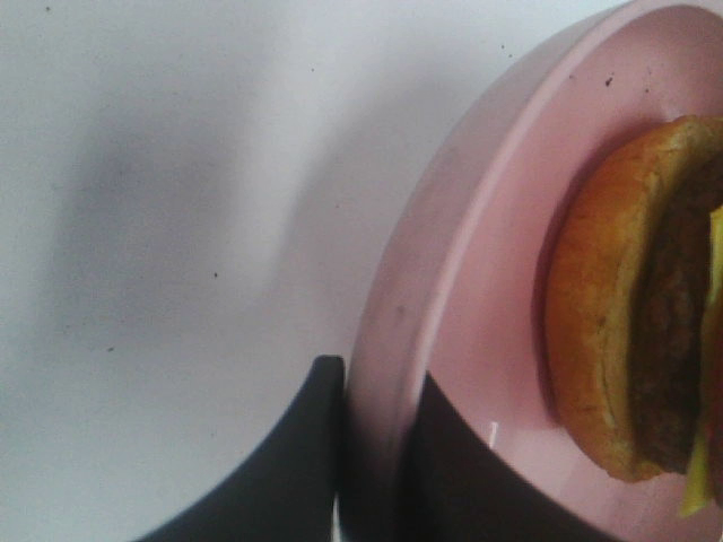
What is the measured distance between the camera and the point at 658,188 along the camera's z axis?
0.480 feet

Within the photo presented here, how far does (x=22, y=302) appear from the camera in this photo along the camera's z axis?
12.7 cm

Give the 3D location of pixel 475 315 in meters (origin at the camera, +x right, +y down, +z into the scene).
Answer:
(0.028, 0.016, 0.140)

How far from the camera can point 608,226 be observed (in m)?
0.14

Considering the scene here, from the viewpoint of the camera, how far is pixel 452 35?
0.20 meters

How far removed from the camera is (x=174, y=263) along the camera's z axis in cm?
14.7

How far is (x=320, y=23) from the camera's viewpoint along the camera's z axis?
0.17 m

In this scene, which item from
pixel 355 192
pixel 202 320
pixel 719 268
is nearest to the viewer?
pixel 719 268

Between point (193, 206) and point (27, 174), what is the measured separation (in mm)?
38

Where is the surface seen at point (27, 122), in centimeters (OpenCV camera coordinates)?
(-7.3, -2.8, 12.5)

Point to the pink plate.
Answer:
(452, 283)

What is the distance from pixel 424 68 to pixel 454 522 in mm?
161

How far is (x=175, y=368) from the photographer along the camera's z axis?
15.0 centimetres

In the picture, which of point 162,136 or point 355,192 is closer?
point 162,136

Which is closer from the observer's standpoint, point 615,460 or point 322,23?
point 615,460

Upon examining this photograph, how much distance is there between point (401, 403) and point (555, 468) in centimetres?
9.7

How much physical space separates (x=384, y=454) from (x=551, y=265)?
8.9 centimetres

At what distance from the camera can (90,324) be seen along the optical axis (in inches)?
5.38

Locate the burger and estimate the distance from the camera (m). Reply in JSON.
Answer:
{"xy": [638, 306], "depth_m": 0.146}
